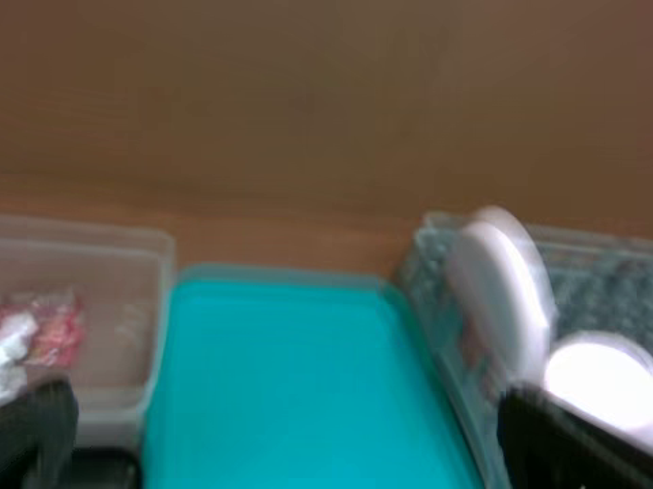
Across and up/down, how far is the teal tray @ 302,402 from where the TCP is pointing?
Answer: Right: 0.013 m, down: 0.280 m.
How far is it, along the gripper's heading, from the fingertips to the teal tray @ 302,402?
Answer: 0.273 m.
